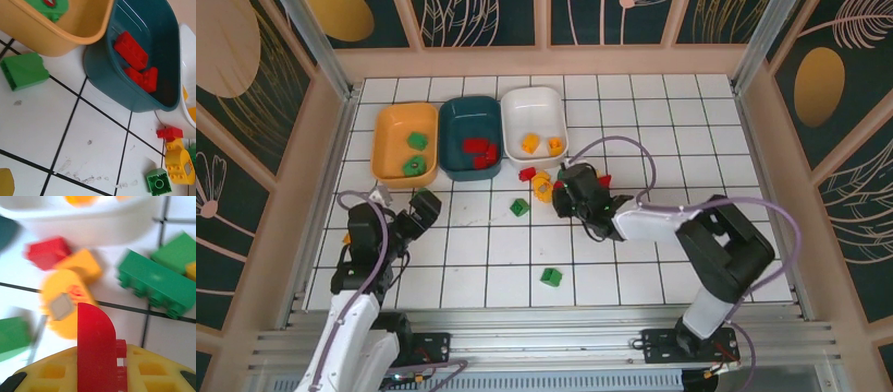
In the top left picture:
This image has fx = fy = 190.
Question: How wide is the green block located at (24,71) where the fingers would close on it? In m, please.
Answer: 0.041

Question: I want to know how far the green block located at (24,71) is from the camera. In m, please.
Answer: 0.193

